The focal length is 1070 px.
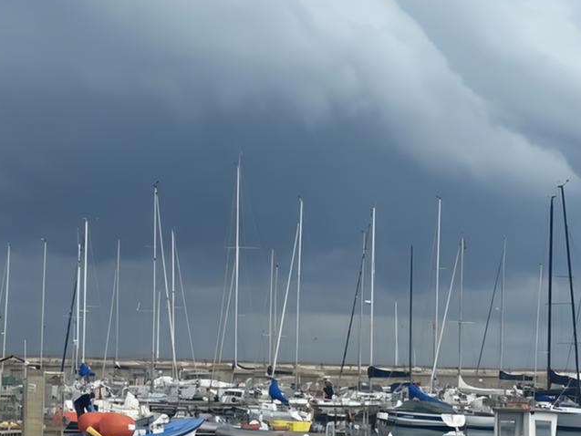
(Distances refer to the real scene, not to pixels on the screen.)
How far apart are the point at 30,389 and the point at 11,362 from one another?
36283 millimetres

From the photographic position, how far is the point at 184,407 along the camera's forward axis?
70.6 metres

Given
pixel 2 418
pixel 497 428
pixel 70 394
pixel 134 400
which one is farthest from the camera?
pixel 70 394

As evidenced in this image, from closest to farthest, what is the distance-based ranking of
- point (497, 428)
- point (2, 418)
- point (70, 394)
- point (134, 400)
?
point (497, 428) → point (2, 418) → point (134, 400) → point (70, 394)

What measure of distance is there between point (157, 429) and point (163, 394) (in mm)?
29018

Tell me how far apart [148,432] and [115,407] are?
970cm

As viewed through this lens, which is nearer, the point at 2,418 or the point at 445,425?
the point at 2,418

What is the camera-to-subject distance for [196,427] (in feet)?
165

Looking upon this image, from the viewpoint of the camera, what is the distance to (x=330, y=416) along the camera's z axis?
63388mm

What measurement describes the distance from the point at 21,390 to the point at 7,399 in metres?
1.33

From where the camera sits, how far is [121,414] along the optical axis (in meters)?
51.9

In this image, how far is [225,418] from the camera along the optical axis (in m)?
65.4

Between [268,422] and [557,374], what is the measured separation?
26.9m

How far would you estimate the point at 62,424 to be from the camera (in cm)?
4963

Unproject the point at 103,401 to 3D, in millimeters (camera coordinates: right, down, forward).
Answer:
(-10406, 10225, 59226)

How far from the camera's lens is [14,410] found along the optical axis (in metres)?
50.4

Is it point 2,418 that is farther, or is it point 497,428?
point 2,418

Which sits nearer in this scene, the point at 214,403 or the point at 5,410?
the point at 5,410

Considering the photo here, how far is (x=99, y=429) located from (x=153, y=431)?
3.12m

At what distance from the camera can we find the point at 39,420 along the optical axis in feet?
140

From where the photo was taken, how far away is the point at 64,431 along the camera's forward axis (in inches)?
2019

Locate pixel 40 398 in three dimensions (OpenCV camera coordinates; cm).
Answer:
(-1004, 724, 4274)

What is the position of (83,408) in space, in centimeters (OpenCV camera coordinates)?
(-1032, 948, 5304)
